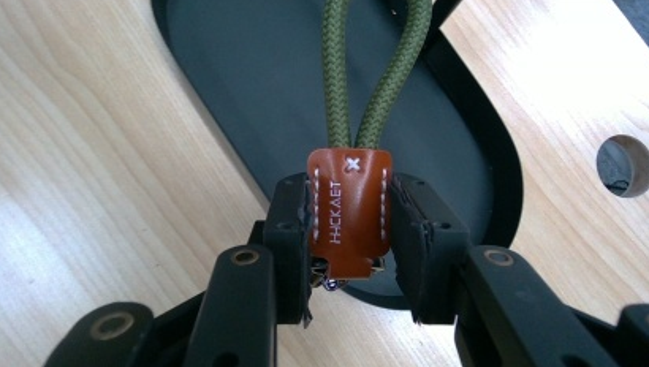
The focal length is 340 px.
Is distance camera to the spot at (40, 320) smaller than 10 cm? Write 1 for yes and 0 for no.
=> 0
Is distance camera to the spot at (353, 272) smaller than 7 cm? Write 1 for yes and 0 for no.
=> 0
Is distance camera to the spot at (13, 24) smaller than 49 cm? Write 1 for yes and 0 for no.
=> 1
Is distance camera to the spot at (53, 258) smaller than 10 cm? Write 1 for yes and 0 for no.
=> 0
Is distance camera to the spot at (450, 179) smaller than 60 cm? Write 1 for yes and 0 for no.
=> 1
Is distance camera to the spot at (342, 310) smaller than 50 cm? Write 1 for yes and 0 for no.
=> 1
